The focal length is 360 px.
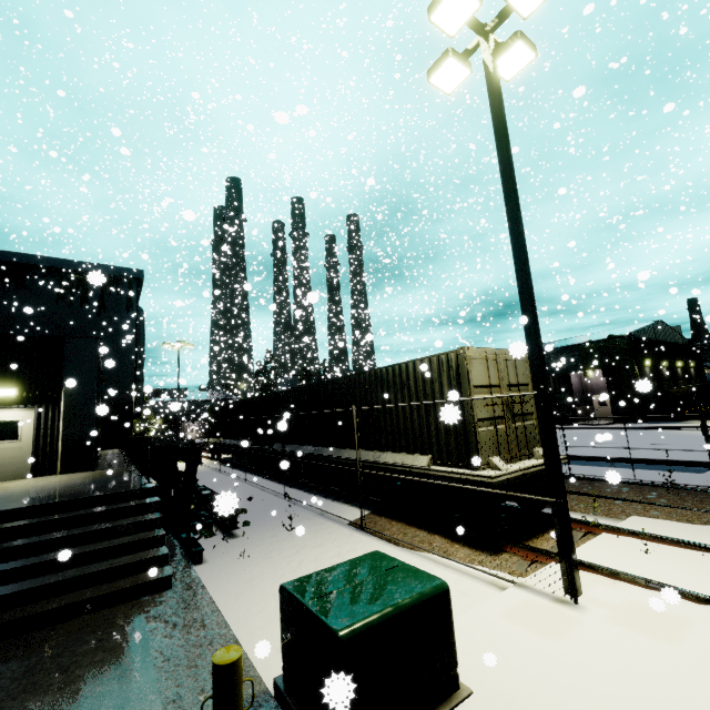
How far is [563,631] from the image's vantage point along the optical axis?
4.38 metres

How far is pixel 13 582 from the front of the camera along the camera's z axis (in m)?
6.09

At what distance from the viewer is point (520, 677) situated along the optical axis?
3.71m

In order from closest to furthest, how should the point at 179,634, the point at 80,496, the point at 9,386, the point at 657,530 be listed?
the point at 179,634 → the point at 657,530 → the point at 80,496 → the point at 9,386

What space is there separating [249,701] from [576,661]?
11.7 feet

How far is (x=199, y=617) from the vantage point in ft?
18.0

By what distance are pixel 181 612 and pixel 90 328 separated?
28.6 meters

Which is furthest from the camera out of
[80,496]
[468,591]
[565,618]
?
[80,496]

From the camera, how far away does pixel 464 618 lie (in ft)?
15.8

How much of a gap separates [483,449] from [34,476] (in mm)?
14834

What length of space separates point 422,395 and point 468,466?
79.6 inches

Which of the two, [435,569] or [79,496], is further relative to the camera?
[79,496]

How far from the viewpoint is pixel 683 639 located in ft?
13.4

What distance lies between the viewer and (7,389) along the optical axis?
12203 mm

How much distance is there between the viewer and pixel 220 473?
21.5m

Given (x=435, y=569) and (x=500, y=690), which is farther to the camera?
(x=435, y=569)

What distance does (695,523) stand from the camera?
297 inches

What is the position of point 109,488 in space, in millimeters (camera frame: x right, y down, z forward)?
(-6132, 3336, 8859)

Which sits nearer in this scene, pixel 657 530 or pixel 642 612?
pixel 642 612

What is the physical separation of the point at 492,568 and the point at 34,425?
49.8ft

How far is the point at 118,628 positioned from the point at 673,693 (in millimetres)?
6921

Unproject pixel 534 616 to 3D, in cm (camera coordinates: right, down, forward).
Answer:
(241, 351, 477)

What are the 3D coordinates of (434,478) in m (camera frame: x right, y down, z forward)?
(1.86, 2.90, 8.32)
